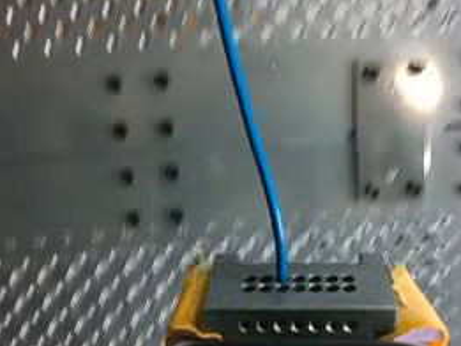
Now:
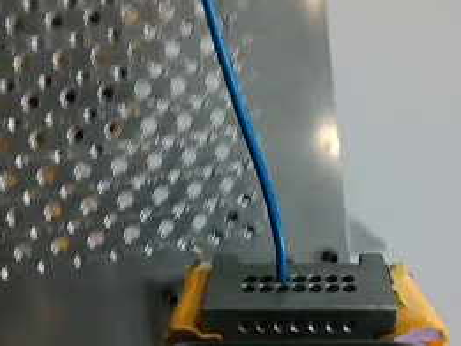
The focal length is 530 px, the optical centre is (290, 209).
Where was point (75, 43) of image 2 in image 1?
out of view
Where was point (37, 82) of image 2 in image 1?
out of view
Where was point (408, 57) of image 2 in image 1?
out of view
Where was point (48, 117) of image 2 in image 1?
out of view
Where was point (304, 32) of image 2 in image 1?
out of view
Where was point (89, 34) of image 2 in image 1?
out of view
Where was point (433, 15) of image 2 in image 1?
out of view
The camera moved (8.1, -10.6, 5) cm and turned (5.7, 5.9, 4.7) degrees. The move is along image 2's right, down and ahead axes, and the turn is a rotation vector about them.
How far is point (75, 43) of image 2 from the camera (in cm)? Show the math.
In image 1: out of view, so can't triangulate
Depth ≈ 29.3 cm
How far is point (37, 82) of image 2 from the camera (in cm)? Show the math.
In image 1: out of view, so can't triangulate
Depth ≈ 29.1 cm
